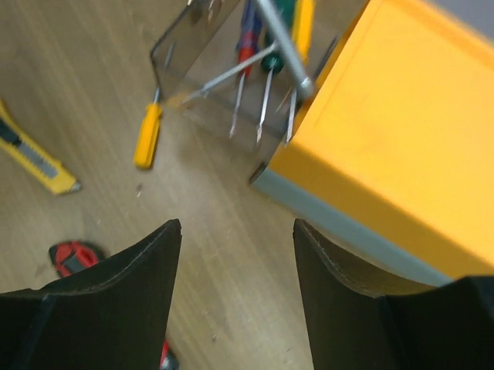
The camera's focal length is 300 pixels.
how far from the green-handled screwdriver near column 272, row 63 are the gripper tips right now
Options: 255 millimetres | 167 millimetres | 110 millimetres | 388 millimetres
167 millimetres
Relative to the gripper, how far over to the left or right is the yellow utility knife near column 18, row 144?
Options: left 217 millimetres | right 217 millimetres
left 217 millimetres
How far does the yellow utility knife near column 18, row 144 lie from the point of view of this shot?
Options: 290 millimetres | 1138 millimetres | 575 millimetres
290 millimetres
